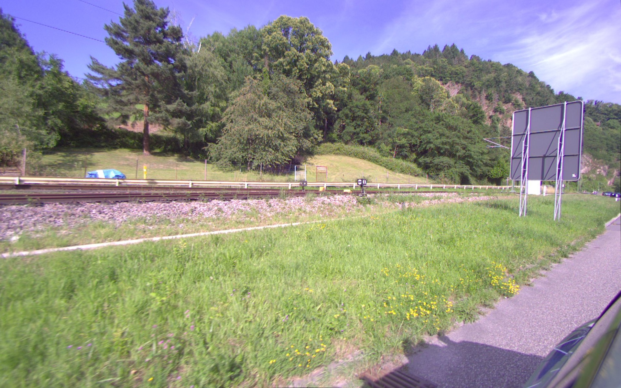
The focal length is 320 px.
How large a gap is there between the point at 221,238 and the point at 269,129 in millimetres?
30290

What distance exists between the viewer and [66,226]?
604 cm

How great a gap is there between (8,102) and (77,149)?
42.8ft

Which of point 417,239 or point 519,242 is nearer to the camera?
point 417,239

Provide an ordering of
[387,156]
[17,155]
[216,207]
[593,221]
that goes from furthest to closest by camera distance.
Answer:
[387,156]
[17,155]
[593,221]
[216,207]

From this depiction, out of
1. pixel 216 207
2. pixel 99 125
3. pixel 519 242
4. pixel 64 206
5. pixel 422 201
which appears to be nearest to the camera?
pixel 64 206

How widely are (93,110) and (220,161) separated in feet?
46.6

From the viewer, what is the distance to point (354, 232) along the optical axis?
7.34m

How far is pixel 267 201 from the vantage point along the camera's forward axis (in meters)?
10.6

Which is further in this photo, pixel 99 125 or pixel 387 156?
pixel 387 156

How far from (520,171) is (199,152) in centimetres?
3734

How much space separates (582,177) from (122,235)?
1560 cm

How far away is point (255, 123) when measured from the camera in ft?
119

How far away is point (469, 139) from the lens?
57302 millimetres

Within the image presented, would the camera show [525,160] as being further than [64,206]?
Yes

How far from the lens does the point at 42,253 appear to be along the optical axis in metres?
4.35

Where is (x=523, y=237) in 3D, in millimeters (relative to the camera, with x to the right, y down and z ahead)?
(5433, 1146, 8036)

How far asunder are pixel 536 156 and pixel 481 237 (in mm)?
8567

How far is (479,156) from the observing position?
56438mm

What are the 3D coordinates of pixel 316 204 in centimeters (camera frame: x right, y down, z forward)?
(36, 52, 1178)

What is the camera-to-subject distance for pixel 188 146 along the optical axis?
44.2 m

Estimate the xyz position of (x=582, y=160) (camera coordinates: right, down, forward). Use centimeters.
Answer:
(1068, -110, 1242)

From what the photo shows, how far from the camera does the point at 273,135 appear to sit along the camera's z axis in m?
36.5
